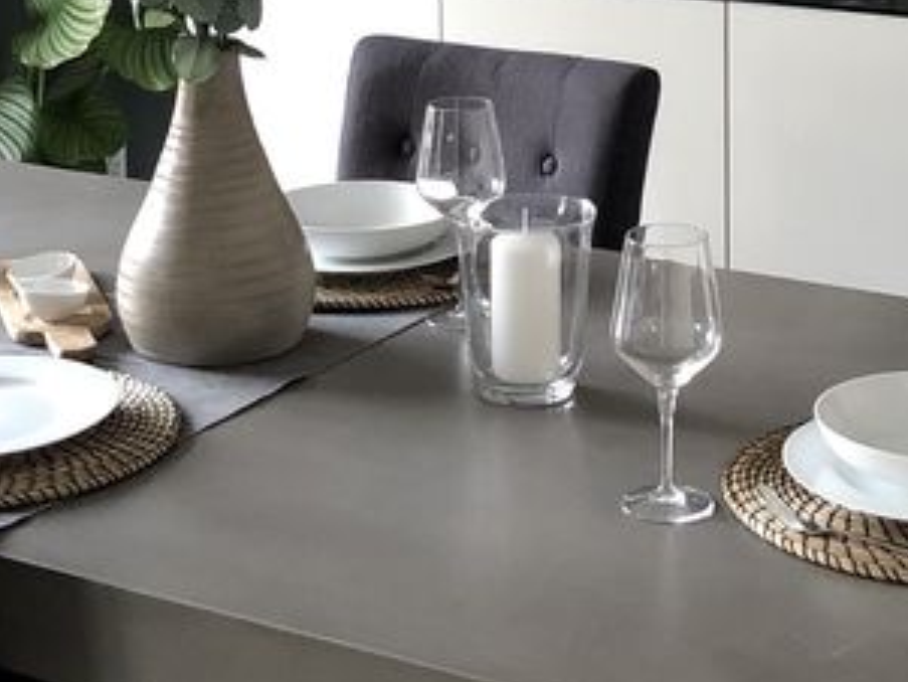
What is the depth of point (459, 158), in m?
2.416
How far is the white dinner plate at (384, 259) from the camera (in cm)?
268.2
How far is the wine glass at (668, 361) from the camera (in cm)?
198.6
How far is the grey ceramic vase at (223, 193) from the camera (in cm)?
239.5
